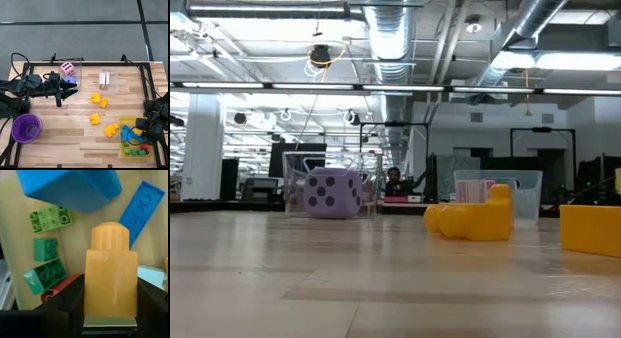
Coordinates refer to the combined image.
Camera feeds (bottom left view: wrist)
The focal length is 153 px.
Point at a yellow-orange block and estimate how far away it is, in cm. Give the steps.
Location: (110, 282)
Opposite edges: (85, 268), (137, 270)
Apparent size = sqrt((137 - 85)^2 + (270 - 268)^2) = 52 px
Physical size: about 3.1 cm
Depth = focal length * physical size / apparent size = 153 * 3.1 / 52 = 9.1 cm
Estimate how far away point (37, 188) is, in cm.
9.6
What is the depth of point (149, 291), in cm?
7.8
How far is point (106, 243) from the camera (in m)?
0.095
